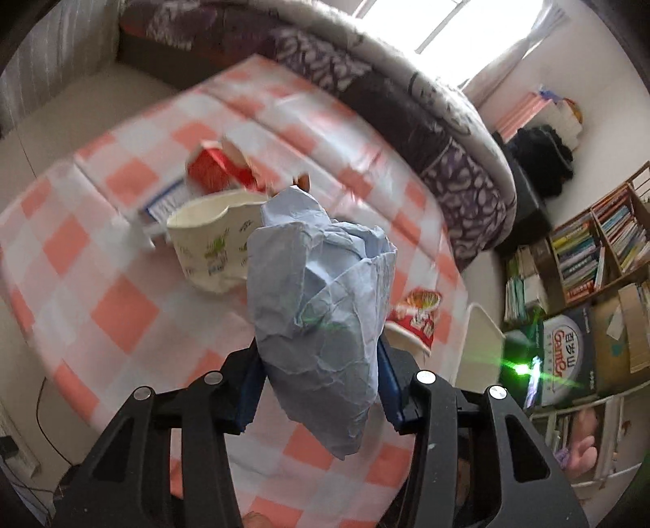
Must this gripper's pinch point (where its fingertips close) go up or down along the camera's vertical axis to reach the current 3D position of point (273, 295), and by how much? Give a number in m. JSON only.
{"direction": "up", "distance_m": 0.026}

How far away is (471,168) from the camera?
0.54 m

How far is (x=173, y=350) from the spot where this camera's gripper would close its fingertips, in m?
0.15

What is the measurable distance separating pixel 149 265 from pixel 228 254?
0.09 metres

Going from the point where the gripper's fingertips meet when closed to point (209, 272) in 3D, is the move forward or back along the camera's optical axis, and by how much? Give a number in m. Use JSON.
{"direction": "forward", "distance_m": 0.089}

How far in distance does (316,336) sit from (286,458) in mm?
207

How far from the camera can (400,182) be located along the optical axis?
1.642 feet

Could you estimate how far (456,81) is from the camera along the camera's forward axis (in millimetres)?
1631

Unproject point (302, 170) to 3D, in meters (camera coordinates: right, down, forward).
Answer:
(-0.027, -0.151, 0.362)

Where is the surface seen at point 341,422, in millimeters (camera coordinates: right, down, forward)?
(9, 63, 89)

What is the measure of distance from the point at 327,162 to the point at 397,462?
0.47 m

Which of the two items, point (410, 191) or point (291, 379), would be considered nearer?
point (291, 379)

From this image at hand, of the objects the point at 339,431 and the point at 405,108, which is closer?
the point at 339,431

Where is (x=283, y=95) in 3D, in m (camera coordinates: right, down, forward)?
(-0.075, -0.355, 0.418)

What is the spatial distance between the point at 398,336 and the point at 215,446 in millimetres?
272

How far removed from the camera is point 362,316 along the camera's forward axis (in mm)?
85

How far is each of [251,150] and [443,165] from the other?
0.47 m

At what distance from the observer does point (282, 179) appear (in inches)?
13.17

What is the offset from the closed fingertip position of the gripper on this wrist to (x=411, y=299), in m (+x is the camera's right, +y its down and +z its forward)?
(0.120, 0.005, 0.182)

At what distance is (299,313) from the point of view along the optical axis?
0.274 feet

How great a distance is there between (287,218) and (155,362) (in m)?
0.19

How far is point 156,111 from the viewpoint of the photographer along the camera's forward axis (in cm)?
26.2

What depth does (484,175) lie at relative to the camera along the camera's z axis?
55.1cm

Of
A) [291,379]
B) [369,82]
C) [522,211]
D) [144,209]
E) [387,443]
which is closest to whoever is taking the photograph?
[291,379]

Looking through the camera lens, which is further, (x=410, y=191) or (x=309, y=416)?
(x=410, y=191)

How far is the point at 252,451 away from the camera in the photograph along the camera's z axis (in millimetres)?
188

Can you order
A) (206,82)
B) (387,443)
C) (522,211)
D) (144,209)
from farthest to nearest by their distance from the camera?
(522,211) → (206,82) → (387,443) → (144,209)
